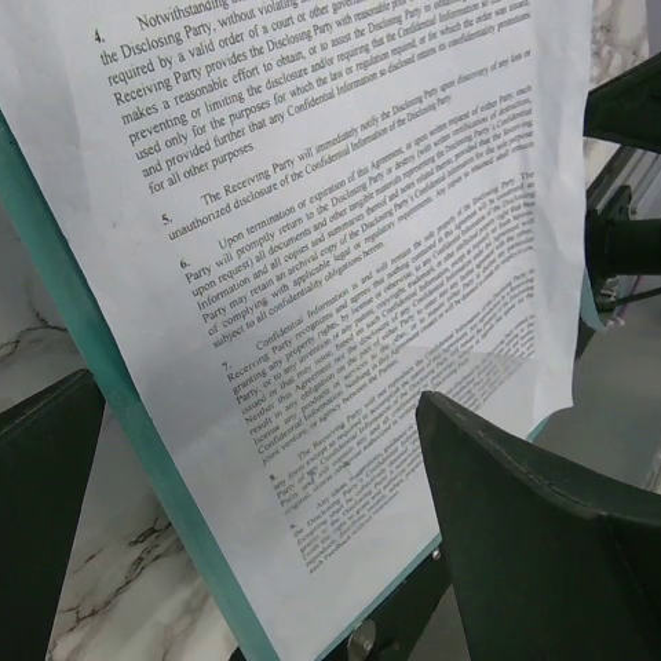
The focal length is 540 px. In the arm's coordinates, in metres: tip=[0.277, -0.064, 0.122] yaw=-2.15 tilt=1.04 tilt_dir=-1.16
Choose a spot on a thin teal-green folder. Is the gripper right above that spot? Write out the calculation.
Thin teal-green folder: at (44, 237)
Going straight down, the gripper lands at: (217, 394)
Error right in the image ≈ -0.049 m
Error up in the image ≈ 0.044 m
Image right, in the arm's axes = (cos(yaw), sin(yaw)) = (cos(-2.15), sin(-2.15)) = (-0.547, -0.837)
Image up, in the arm's axes = (-sin(yaw), cos(yaw)) = (0.837, -0.547)
Move = error right × image right + error up × image up = -0.049 × (-0.547, -0.837) + 0.044 × (0.837, -0.547) = (0.064, 0.017) m
New position = tip + move = (0.277, -0.064) + (0.064, 0.017) = (0.341, -0.047) m
Distance to move = √(0.064² + 0.017²) = 0.066 m
Lined up (within 0.02 m)? 0.066 ≥ 0.02, so no
